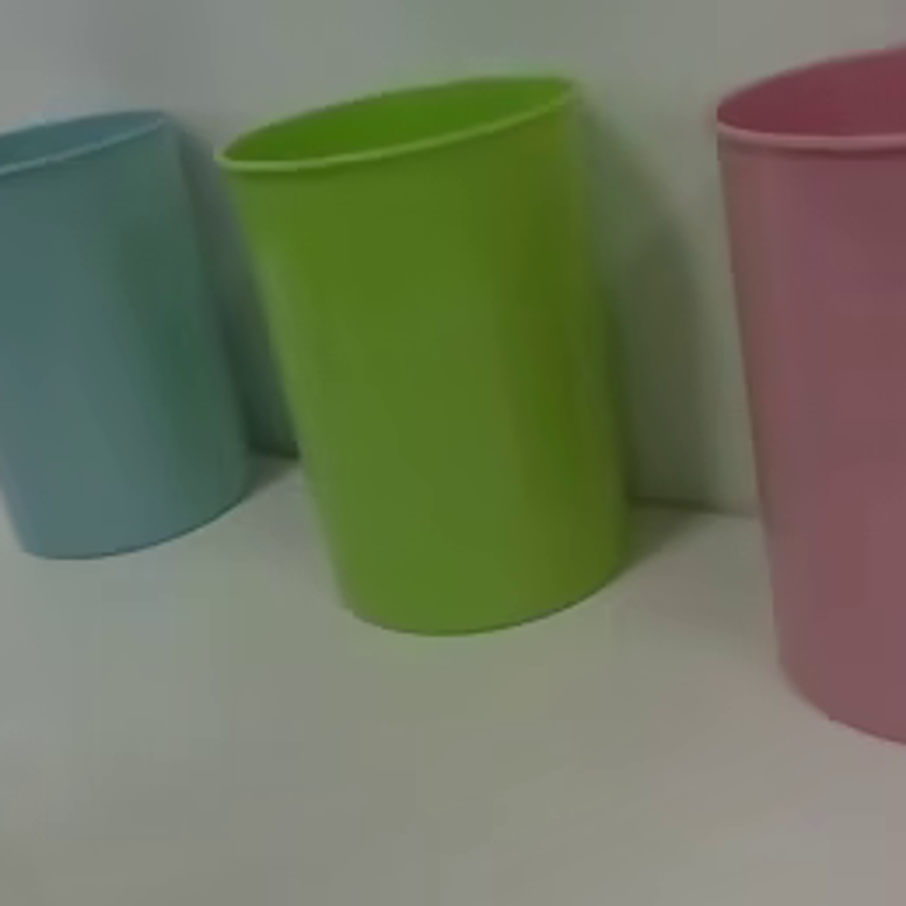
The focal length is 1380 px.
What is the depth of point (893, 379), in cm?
42.2
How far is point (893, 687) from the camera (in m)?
0.487
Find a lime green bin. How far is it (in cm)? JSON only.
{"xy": [435, 306], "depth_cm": 54.3}
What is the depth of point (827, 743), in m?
0.508
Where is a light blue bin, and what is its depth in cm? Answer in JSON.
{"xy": [78, 313], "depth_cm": 70.5}
